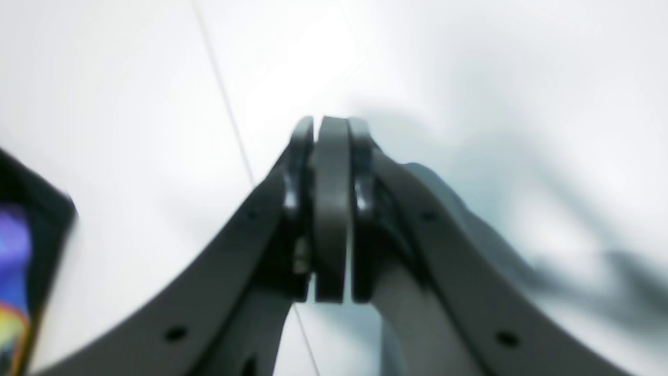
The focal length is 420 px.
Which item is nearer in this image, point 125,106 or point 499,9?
point 499,9

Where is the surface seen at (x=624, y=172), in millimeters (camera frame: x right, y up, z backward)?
(92, 5, -132)

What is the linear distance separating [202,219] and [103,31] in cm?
10.3

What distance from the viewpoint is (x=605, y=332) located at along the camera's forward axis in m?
0.136

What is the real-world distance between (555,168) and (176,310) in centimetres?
12.5

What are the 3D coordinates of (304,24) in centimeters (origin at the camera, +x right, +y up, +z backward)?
(-1.2, 6.4, -16.6)

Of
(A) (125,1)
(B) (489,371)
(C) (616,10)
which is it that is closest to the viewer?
(B) (489,371)

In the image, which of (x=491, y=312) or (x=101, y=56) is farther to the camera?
(x=101, y=56)

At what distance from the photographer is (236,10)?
176 mm

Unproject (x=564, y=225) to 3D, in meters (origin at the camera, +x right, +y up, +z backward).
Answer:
(0.076, -0.012, -0.138)

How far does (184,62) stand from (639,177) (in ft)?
0.587

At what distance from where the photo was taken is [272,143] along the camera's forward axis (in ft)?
0.564

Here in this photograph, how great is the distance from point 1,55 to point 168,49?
11.0 cm

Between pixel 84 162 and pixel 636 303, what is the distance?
0.236 m

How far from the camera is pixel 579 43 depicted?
134mm

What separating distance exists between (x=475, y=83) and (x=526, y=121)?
0.84 inches

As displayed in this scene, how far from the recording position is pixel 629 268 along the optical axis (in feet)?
0.436

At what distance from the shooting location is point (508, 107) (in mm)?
142

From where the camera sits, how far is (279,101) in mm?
171

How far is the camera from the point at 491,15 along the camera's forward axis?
142 mm

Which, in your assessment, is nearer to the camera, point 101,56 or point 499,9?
point 499,9

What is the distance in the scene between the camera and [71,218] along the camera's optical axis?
0.210 meters

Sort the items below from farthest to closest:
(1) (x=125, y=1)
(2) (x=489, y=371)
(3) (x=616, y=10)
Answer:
(1) (x=125, y=1) → (3) (x=616, y=10) → (2) (x=489, y=371)
